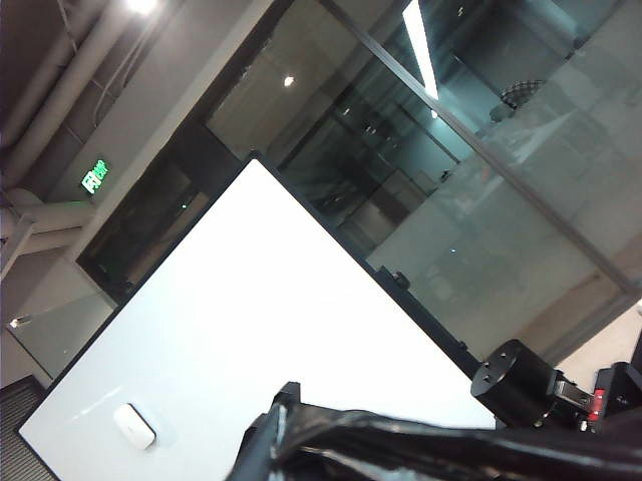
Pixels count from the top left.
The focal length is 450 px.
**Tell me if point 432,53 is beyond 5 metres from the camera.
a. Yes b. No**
b

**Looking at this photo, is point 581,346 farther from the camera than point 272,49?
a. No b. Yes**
a

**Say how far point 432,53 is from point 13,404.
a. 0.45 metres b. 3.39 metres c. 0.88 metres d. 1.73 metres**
b

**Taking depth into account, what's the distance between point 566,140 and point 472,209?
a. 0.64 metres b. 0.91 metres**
a

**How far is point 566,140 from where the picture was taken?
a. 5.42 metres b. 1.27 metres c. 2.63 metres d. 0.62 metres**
c

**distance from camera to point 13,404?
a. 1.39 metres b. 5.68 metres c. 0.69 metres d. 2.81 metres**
d

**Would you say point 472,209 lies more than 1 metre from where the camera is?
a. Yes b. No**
a

